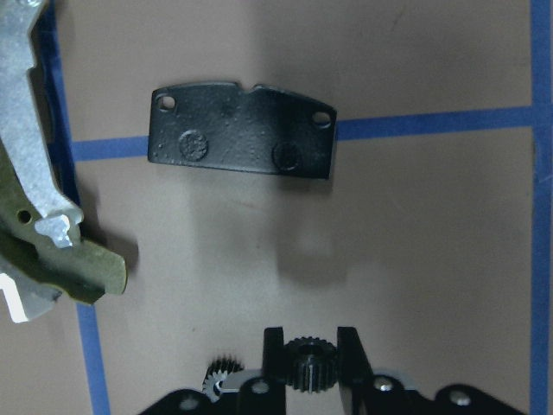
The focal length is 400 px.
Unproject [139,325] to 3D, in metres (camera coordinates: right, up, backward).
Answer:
(-0.079, -0.065, -0.221)

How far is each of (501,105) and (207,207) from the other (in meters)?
0.156

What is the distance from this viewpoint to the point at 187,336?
22.2 cm

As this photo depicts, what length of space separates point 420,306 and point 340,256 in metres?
0.052

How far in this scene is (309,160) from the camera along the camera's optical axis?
0.640 ft

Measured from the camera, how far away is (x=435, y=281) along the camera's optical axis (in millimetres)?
216

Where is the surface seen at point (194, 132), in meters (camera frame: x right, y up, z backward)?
(-0.042, 0.035, -0.193)

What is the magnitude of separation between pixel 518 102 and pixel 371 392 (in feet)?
0.540

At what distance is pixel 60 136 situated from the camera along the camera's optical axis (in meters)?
0.203

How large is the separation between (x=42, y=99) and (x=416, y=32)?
7.17 inches

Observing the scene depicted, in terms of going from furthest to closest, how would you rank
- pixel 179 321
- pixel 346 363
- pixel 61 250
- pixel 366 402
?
pixel 179 321 > pixel 61 250 > pixel 346 363 > pixel 366 402

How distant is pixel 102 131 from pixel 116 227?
50 millimetres

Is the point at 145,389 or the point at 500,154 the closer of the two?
the point at 500,154

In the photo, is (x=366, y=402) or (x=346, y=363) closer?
(x=366, y=402)

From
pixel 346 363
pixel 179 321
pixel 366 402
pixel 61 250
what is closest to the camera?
pixel 366 402

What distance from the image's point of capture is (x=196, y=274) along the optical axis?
21.5cm

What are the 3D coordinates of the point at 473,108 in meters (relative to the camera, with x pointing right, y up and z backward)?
(0.094, 0.049, -0.200)

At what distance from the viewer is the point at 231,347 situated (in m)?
0.224

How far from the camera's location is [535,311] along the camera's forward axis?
21.8 centimetres

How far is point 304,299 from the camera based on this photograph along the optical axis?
8.64 inches

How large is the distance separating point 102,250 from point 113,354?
68mm

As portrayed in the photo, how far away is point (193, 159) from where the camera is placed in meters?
0.195

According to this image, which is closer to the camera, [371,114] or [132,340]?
[371,114]
